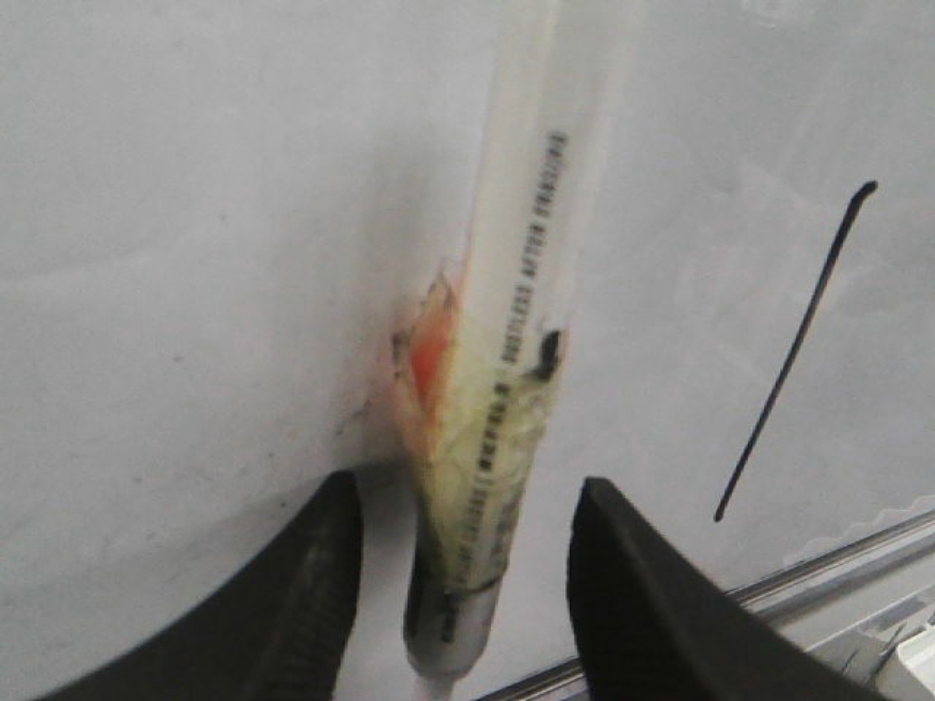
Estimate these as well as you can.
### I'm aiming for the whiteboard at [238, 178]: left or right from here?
Easy: left.

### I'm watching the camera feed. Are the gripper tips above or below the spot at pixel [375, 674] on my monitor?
The gripper tips appear above the spot at pixel [375, 674] in the picture.

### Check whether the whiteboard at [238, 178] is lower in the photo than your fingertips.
No.

